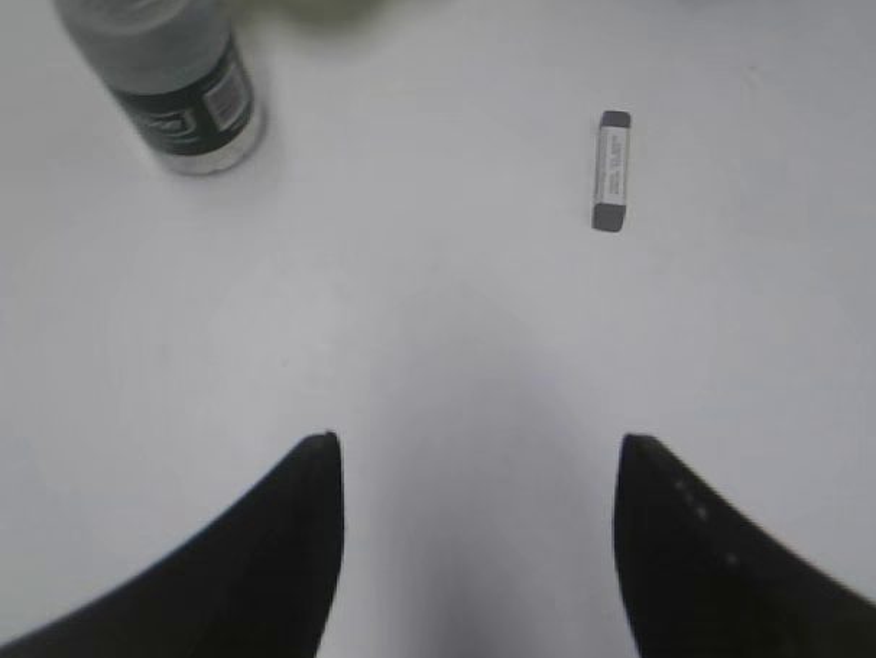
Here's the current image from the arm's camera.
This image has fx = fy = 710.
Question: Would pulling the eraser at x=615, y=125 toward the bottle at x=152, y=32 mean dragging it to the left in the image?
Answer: Yes.

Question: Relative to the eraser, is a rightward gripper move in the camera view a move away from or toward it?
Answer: Toward.

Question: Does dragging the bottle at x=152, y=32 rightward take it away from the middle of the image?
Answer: No.

